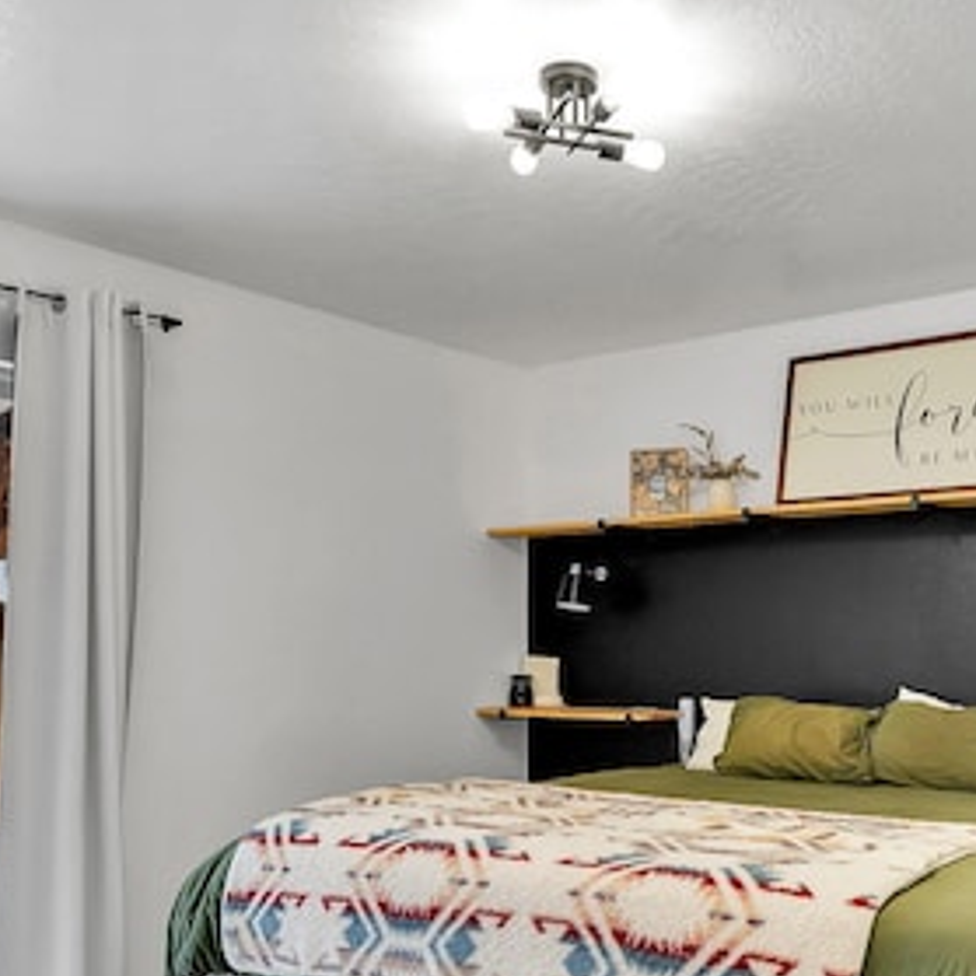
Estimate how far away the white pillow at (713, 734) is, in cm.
427.1
